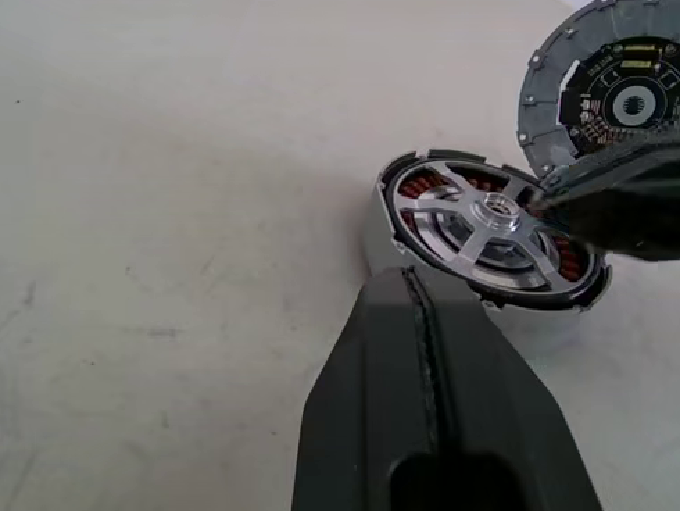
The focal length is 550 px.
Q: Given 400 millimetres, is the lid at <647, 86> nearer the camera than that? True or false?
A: true
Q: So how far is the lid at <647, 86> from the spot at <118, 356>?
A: 193 millimetres
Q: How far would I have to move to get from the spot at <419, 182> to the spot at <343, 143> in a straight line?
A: 67 millimetres
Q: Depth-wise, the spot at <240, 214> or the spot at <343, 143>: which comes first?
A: the spot at <240, 214>
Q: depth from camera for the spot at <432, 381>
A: 67 millimetres
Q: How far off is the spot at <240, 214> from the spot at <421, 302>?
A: 134 millimetres
